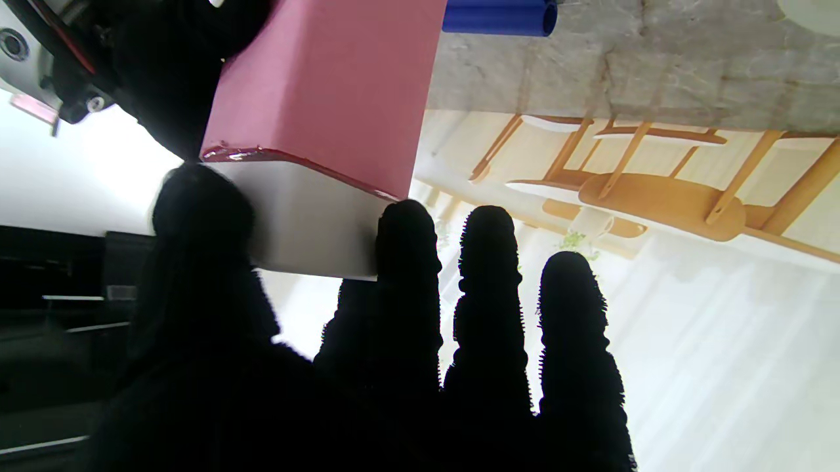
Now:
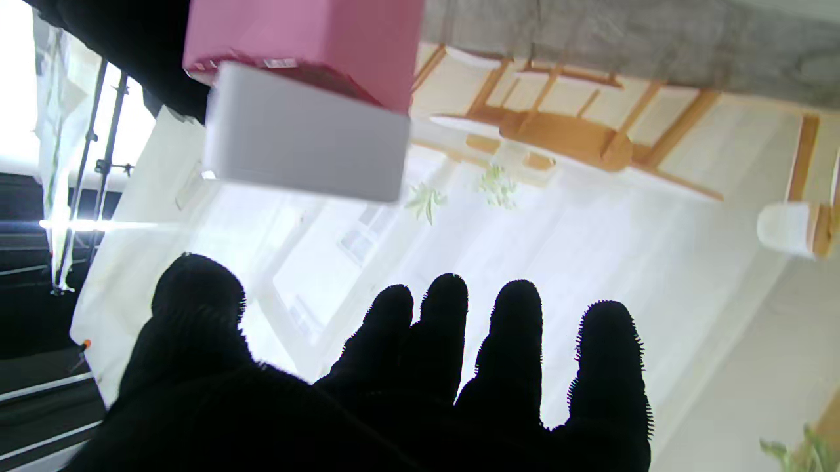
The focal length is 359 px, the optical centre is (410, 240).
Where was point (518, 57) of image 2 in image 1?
[598, 118]
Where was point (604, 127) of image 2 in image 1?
[705, 188]
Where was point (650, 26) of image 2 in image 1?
[746, 75]
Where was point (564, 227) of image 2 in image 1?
[659, 305]
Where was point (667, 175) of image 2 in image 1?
[797, 243]
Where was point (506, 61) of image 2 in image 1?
[586, 123]
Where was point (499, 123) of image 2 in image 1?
[579, 187]
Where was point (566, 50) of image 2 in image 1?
[650, 108]
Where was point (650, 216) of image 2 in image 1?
[778, 294]
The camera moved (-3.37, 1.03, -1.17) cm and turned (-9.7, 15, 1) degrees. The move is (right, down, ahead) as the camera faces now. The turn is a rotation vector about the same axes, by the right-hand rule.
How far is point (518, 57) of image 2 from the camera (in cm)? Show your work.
In image 1: (598, 118)
Lens distortion: small
Corrected for the turn = (598, 118) rotated by (9.7, -15, -1) degrees = (497, 59)
Disparity in x = 497 - 518 = -21 px
Pixels from centre = 497 - 410 = 87 px
Depth = (focal length * move right - pixels from centre * move ahead) / disparity = (359 * (-3.37) - 87 * (-1.17)) / (-21) = (-1209.83 - (-101.79)) / (-21) = -1108.04 / (-21) = 52.8 cm
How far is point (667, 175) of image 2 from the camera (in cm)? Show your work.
In image 1: (797, 243)
Lens distortion: too large to triangulate
Estimated depth ≈ 37.5 cm
